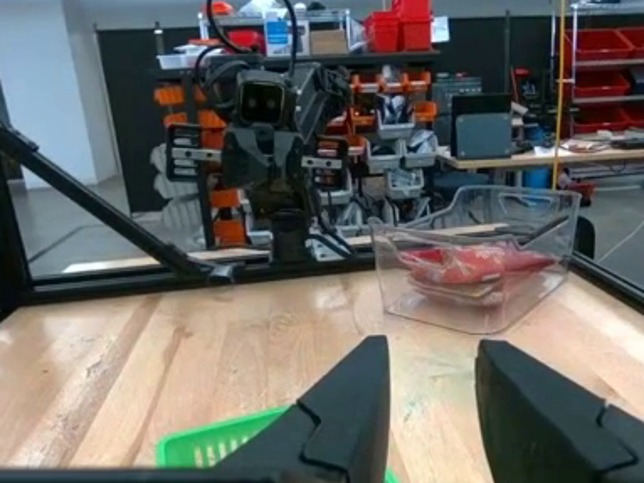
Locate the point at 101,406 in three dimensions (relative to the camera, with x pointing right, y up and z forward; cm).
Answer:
(-18.3, -13.9, 46.5)

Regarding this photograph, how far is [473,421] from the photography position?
38.8 cm

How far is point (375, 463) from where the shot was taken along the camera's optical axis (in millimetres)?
75

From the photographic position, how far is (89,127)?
198.52 inches

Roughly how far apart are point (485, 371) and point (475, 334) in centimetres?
46.2

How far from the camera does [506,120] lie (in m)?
2.412

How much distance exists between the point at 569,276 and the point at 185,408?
47.8cm

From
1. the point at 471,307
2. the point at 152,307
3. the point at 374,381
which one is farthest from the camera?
the point at 152,307

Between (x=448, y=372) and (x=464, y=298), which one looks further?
(x=464, y=298)

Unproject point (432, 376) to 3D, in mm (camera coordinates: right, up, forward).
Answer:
(98, -117, 458)

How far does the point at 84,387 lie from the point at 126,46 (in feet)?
13.878

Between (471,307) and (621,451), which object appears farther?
(471,307)

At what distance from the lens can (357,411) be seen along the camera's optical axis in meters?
0.071

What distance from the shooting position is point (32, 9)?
4.826 m

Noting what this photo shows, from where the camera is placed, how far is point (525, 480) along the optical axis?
0.074 m

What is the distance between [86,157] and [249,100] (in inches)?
195.09

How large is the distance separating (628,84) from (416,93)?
2805 mm

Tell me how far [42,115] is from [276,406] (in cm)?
527.9

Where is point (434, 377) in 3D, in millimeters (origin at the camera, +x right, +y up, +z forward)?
(98, -118, 454)

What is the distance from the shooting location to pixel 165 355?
1.820 feet

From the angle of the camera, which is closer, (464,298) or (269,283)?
(464,298)

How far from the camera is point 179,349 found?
1.855ft

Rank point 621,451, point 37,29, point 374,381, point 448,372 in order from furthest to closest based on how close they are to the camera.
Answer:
point 37,29
point 448,372
point 374,381
point 621,451
